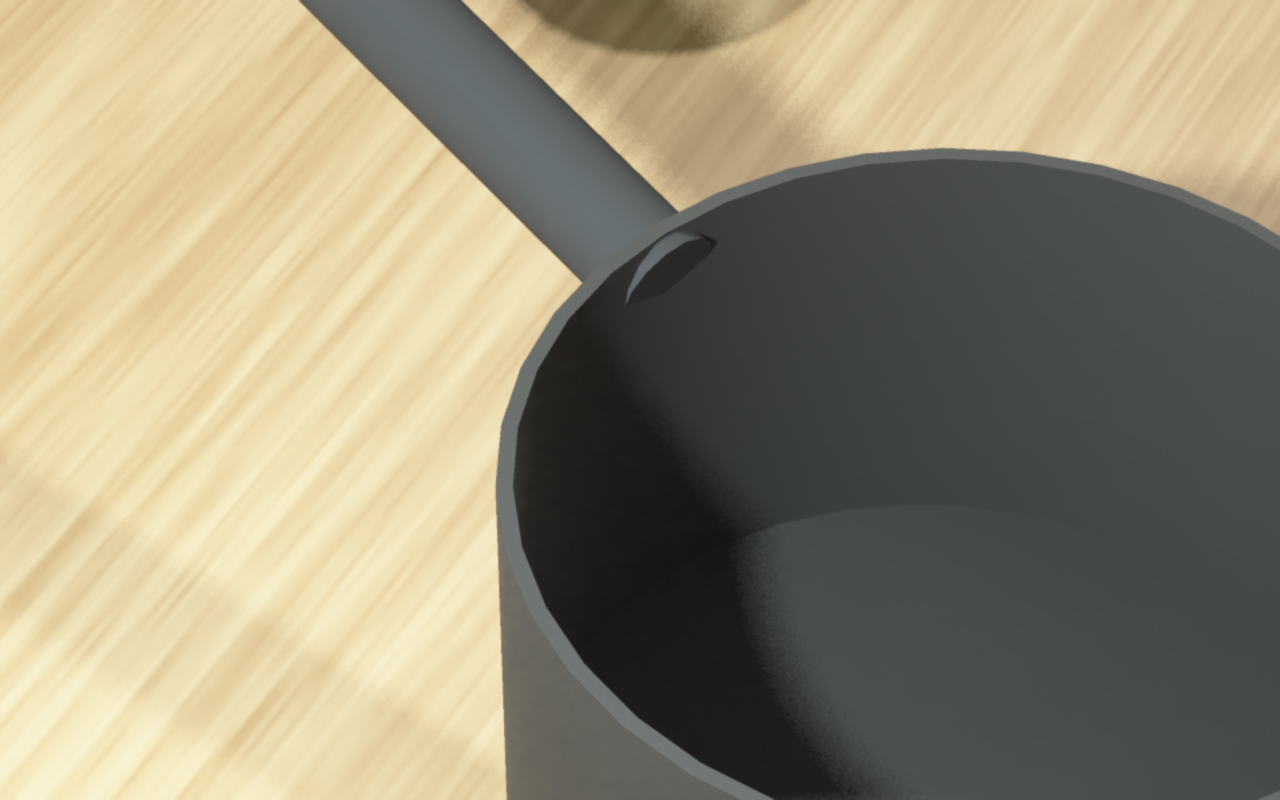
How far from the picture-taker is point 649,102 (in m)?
1.025

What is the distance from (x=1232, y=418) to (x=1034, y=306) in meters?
0.043

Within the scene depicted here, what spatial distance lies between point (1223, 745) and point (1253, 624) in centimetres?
3.2

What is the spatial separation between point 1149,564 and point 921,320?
0.071m

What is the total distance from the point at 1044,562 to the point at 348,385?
14.8 cm

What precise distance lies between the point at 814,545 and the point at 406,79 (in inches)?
5.00

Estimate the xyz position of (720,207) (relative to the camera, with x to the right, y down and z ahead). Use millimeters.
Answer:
(15, -35, 864)

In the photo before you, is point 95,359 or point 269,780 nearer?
point 269,780

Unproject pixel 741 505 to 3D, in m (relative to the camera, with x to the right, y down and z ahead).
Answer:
(0.020, 0.021, 0.923)

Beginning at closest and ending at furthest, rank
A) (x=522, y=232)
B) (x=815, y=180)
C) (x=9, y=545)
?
(x=815, y=180) < (x=9, y=545) < (x=522, y=232)

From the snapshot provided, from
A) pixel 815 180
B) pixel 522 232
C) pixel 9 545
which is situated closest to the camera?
pixel 815 180

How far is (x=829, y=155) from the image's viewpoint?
1.014 metres

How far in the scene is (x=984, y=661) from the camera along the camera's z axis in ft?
2.979

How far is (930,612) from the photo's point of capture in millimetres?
917

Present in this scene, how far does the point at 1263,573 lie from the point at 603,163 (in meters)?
0.154

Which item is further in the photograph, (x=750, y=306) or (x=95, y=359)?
(x=95, y=359)

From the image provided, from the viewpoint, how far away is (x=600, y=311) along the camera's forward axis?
852 mm

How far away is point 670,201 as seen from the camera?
100.3 cm

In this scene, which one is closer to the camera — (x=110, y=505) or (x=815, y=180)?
(x=815, y=180)

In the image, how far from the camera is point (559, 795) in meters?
0.813

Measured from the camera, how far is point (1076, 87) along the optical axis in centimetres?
103.1

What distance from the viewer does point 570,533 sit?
2.886 feet

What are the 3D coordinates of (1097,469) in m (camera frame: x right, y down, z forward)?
(0.089, 0.014, 0.921)
